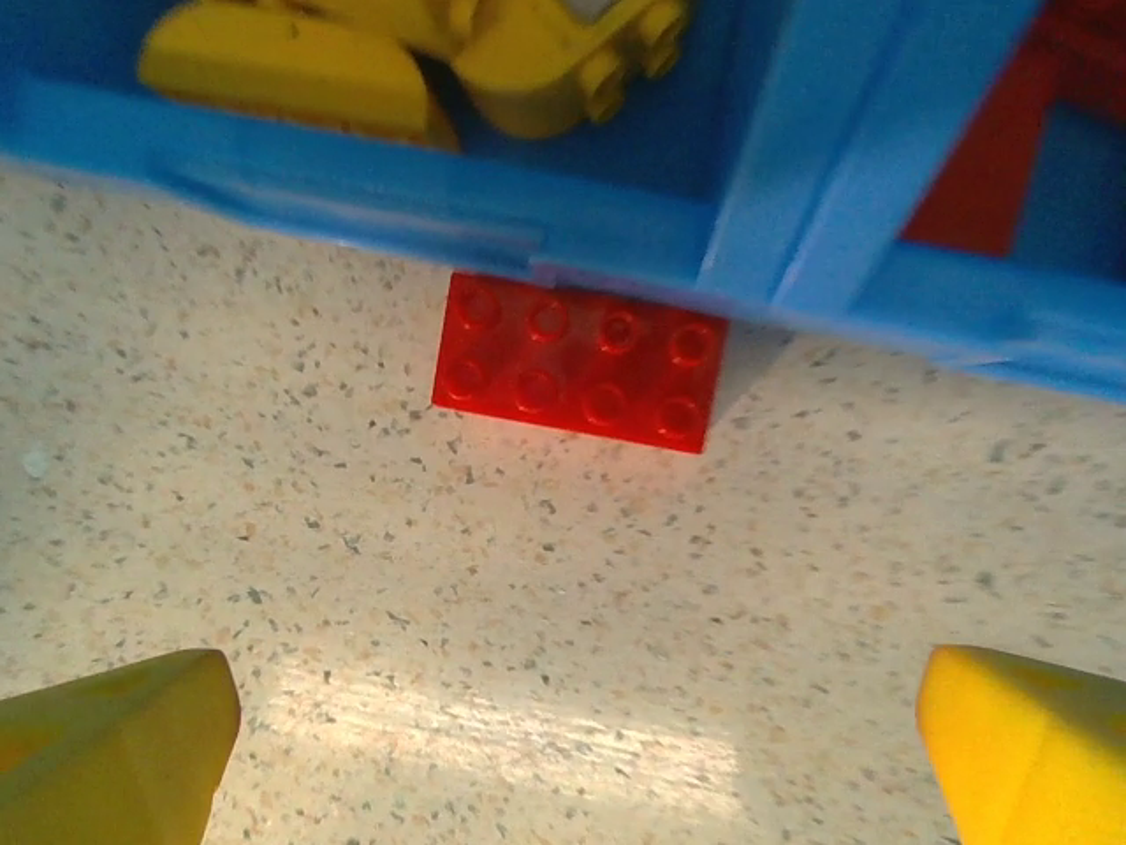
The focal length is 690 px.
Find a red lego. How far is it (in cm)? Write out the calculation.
Pixel: (604, 365)
Opposite edges: (443, 336), (715, 385)
Apparent size = √((715 - 443)² + (385 - 336)²) = 276 px
Real size ≈ 6.2 cm
Distance = focal length × real size / apparent size = 690 × 6.2 / 276 = 15.5 cm
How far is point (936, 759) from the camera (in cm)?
9.1
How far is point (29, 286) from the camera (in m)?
0.186
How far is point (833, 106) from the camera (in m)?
0.081
